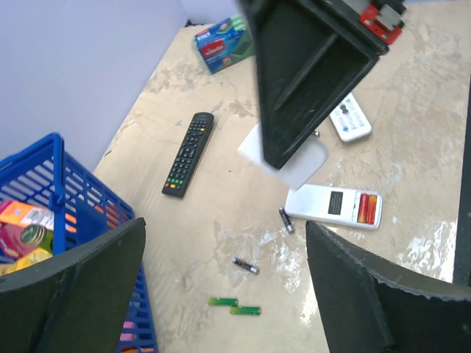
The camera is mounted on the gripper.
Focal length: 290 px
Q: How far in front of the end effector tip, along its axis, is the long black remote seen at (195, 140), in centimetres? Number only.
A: 35.5
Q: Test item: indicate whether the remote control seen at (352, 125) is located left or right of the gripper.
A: right
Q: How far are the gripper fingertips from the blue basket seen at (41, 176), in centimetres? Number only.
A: 43.3
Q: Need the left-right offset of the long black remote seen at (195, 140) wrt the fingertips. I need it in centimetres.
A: 7.8 to the left
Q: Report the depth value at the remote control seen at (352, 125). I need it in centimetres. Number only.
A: 45.9
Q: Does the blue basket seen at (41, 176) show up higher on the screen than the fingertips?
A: yes
